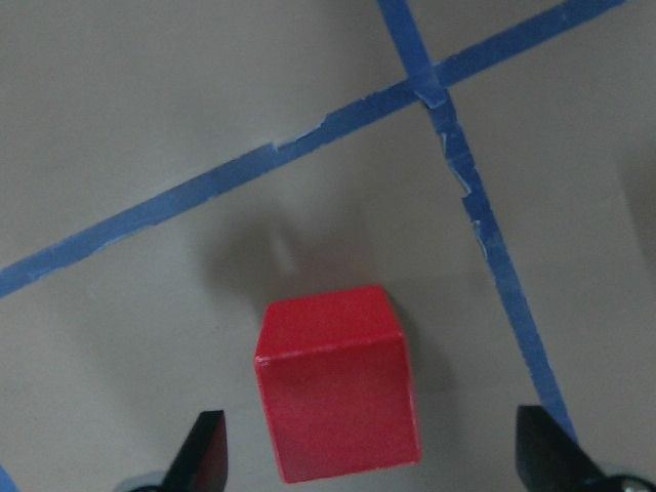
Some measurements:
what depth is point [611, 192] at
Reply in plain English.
The camera is 19.2 centimeters from point [611, 192].
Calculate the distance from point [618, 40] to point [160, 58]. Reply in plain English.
17.1 centimeters
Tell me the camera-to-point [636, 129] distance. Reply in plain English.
It's roughly 18.6 centimeters from the lens.
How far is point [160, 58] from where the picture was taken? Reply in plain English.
Approximately 17.4 centimeters.
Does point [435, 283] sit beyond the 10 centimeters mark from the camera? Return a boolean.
True
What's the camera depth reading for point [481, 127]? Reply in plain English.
18.4 centimeters.
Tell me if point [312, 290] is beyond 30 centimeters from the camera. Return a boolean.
False
